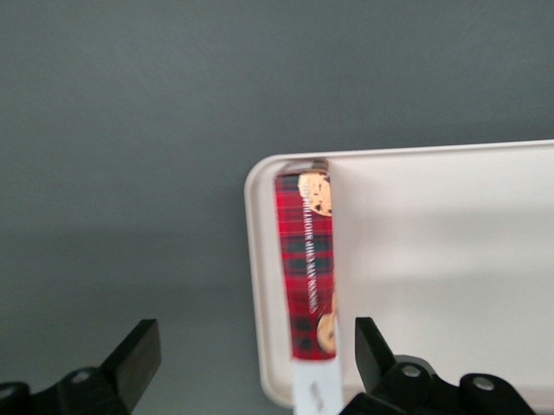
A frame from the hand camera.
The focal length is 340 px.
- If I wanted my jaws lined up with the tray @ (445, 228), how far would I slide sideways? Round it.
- 16 centimeters right
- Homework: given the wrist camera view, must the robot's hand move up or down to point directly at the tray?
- up
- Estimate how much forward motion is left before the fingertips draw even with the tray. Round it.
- 13 centimeters
